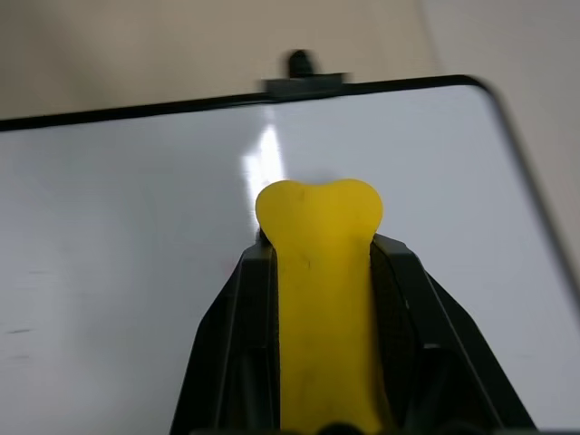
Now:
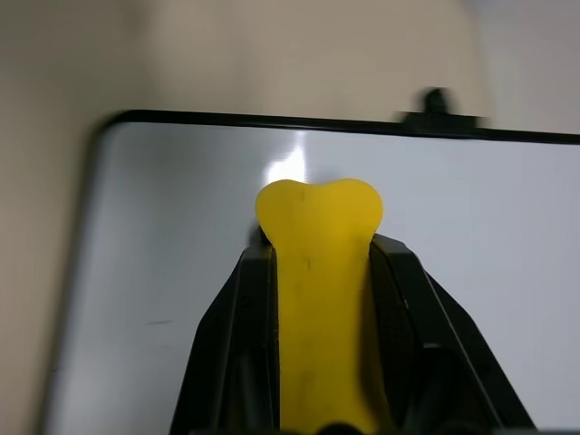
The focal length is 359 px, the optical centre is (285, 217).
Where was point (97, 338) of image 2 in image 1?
out of view
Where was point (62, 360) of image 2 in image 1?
out of view
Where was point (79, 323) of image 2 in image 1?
out of view
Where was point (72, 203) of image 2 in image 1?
out of view
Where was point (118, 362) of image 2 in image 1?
out of view
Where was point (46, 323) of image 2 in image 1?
out of view
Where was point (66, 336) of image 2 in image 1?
out of view
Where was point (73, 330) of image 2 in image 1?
out of view
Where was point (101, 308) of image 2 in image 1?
out of view
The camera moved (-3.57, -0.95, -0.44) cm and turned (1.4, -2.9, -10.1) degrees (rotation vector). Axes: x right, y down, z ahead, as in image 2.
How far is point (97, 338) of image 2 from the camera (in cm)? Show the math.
In image 1: out of view, so can't triangulate
Depth by eye ≈ 10.3 cm
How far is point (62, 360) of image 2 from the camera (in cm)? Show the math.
In image 1: out of view, so can't triangulate
Depth by eye ≈ 10.1 cm
